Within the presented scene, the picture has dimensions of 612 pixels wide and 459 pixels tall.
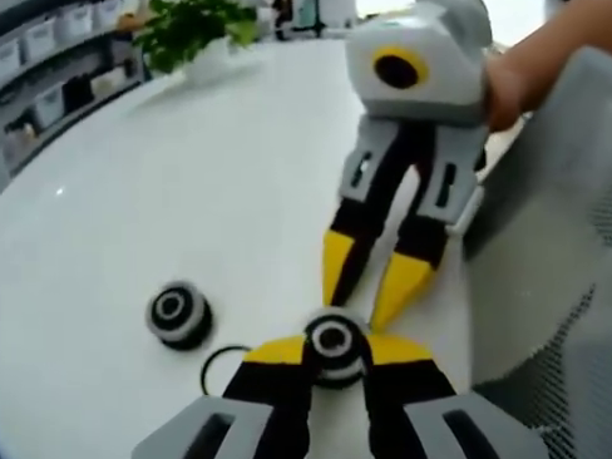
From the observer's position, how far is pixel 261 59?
2.878 ft

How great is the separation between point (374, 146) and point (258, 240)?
11.1 centimetres

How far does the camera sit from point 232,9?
0.503 m

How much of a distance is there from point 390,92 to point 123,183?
340mm

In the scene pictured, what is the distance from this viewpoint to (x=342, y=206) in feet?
0.527

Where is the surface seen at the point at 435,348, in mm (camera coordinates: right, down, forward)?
(74, 71, 132)

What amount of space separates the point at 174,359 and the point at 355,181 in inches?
6.38

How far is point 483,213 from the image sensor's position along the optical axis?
19.7 centimetres

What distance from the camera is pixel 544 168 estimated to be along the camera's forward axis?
138mm

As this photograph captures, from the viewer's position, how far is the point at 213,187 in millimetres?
263

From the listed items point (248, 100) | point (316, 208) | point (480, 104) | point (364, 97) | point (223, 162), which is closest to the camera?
point (480, 104)

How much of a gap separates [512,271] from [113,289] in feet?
1.064

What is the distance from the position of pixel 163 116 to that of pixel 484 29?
0.585 meters

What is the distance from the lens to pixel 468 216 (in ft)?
0.381

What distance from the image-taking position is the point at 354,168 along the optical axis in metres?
0.162

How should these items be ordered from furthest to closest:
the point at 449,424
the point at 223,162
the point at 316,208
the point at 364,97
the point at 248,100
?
the point at 248,100 → the point at 223,162 → the point at 316,208 → the point at 364,97 → the point at 449,424

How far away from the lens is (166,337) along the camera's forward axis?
0.132m

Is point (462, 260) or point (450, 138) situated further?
point (462, 260)

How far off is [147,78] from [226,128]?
4.241 feet

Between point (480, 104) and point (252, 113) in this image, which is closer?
point (480, 104)

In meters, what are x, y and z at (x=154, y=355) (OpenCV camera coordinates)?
(-0.100, 0.084, 0.141)

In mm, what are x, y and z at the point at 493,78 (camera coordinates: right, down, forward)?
(133, -108, 133)
